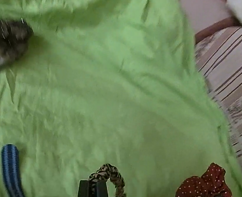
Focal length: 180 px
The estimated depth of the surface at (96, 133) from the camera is 25 cm.
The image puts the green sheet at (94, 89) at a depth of 30 cm.
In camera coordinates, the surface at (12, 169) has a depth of 15 cm.
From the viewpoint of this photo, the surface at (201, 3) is 59 cm away.
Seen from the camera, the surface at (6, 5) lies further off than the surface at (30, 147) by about 8 cm.
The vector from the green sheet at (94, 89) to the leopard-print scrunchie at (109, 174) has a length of 19 cm.
